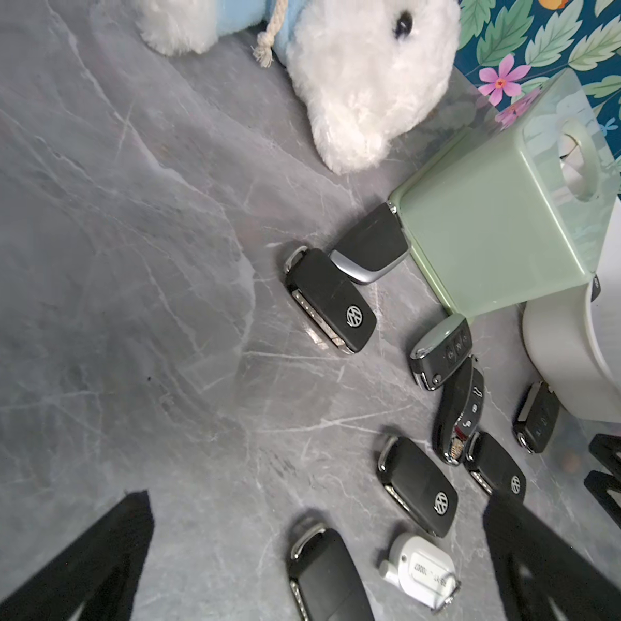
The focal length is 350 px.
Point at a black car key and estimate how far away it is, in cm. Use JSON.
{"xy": [412, 477], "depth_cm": 21.4}
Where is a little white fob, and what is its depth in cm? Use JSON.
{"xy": [419, 570], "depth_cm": 20.7}
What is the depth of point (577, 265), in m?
0.218
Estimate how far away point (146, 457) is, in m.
0.152
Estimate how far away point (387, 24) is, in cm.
18.6
